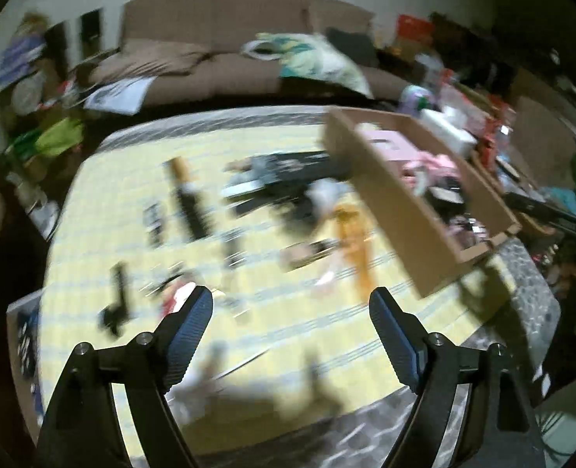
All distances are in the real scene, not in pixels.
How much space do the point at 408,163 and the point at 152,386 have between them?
1.617 ft

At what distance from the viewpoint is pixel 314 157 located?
404mm

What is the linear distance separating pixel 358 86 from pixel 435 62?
1.343 m

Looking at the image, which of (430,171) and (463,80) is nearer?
(430,171)

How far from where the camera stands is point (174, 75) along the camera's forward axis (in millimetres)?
768

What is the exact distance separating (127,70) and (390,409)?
1.300 m

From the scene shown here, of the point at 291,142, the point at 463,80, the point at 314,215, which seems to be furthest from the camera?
the point at 463,80

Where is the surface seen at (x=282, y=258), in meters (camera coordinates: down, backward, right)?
(0.030, -0.289, -0.007)

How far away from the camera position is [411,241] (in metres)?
0.277

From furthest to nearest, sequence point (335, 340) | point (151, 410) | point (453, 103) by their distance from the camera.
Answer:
point (453, 103)
point (335, 340)
point (151, 410)

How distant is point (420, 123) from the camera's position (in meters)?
0.447

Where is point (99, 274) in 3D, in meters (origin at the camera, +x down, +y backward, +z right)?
(0.054, -0.237, -0.242)

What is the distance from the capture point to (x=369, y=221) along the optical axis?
350mm

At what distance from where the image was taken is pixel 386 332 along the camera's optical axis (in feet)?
0.298

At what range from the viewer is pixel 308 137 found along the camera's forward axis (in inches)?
19.46

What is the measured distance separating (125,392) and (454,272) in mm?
379

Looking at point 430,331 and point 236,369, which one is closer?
point 236,369

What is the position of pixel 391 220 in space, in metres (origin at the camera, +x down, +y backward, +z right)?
(-0.018, -0.309, 0.143)

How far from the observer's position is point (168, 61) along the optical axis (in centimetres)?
73.3

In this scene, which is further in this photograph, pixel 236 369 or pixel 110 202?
pixel 110 202

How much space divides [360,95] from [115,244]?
1230mm

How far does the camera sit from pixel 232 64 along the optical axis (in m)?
0.912

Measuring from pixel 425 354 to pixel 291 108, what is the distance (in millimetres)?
652
